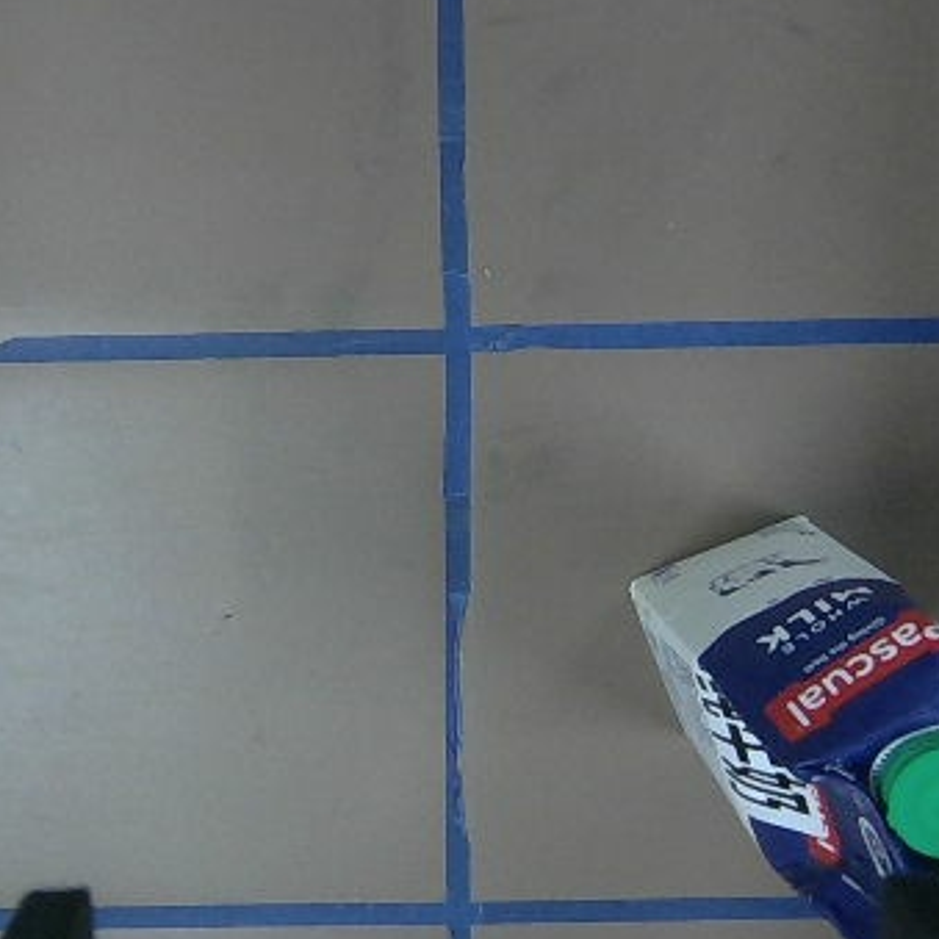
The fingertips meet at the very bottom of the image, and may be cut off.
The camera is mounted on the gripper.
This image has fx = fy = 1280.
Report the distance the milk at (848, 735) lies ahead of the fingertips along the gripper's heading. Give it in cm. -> The milk at (848, 735) is 17.4 cm ahead.
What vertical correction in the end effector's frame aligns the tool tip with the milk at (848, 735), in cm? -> Move the gripper 3.5 cm down.
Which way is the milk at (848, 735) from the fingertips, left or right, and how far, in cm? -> Maybe 11.0 cm right.
